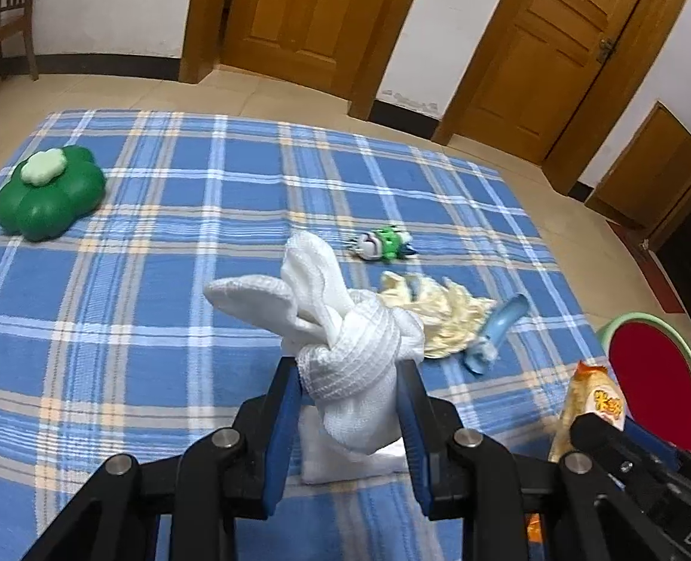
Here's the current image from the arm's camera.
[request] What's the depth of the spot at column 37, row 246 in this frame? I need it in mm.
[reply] about 189 mm
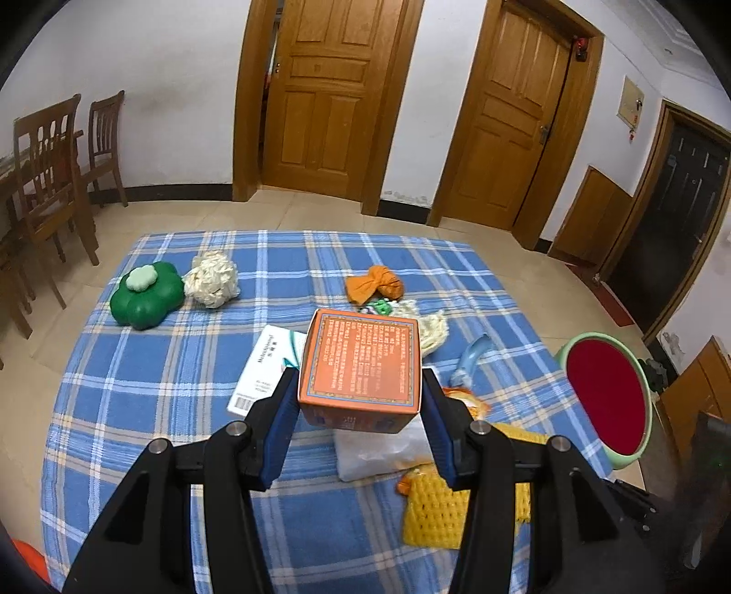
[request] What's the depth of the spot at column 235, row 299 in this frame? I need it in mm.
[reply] about 283 mm
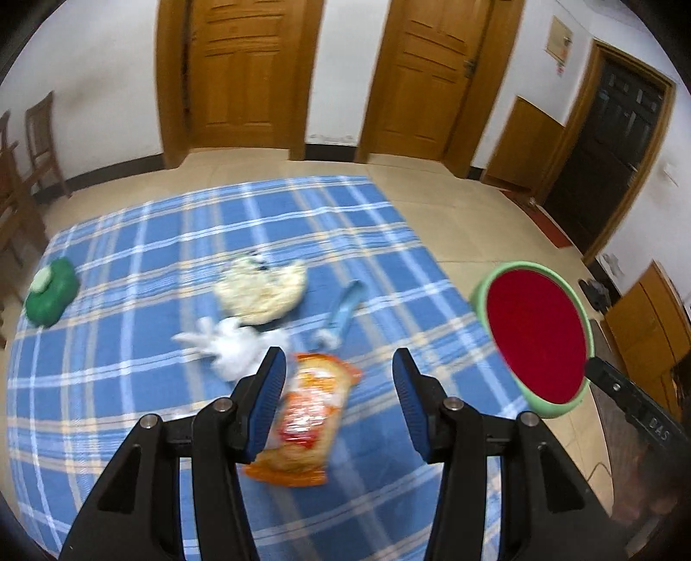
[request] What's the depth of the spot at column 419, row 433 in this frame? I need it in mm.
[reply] about 74 mm
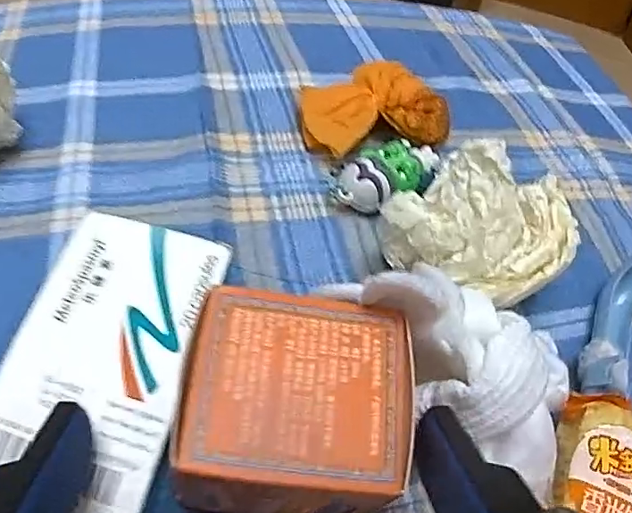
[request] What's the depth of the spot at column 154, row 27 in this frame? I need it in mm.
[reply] about 278 mm
